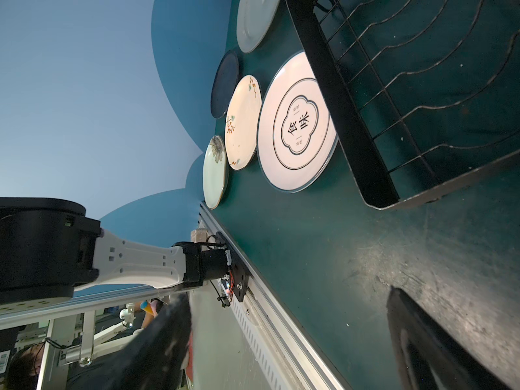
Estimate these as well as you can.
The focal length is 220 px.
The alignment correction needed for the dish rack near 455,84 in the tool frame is 15 cm right and 7 cm up.
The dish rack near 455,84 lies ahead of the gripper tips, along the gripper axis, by 13 cm.
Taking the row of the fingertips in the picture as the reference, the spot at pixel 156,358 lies below it.
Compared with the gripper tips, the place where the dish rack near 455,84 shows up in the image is higher.
